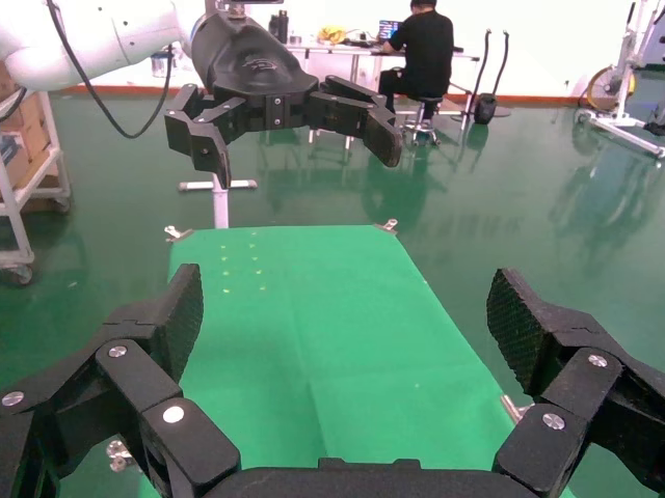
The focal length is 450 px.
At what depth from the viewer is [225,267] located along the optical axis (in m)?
1.131

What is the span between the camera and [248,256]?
1.173m

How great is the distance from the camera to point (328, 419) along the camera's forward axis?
0.755 metres

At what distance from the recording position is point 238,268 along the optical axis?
113.1 cm

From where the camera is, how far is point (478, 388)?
81.6cm

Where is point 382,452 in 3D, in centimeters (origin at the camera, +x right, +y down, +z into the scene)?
(7.7, 31.7, 70.0)

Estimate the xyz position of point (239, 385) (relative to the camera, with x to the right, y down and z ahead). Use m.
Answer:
(-0.170, 0.249, 0.817)

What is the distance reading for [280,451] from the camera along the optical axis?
703 mm

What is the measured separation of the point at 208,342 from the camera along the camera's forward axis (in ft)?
2.983

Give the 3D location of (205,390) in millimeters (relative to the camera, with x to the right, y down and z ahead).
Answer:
(-230, 256, 806)

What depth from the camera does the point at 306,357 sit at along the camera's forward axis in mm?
877

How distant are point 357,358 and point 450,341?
19.3 cm

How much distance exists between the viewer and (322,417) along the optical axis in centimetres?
76.0
